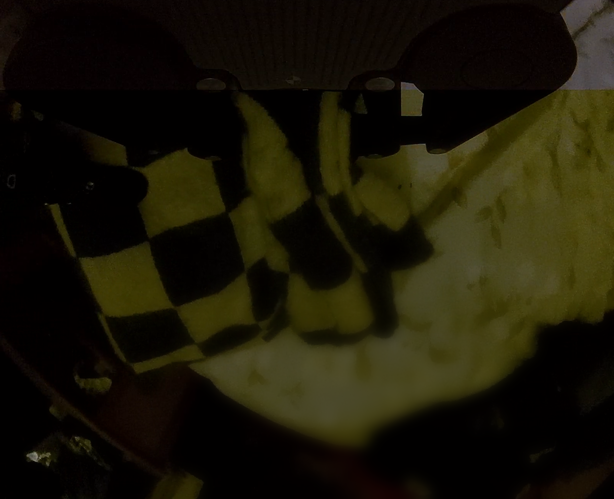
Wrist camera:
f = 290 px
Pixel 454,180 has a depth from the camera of 9 in.
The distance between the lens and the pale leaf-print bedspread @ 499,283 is 9 in.
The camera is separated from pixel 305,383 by 12 in.
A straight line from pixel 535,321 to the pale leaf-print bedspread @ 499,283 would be 4 in long.
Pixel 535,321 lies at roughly 10 in from the camera.
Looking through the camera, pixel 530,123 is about 7 in away.
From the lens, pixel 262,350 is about 12 in away.
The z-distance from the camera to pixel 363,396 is 13 in.
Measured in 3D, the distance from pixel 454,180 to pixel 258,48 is 9 in.
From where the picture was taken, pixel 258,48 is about 2 in away.
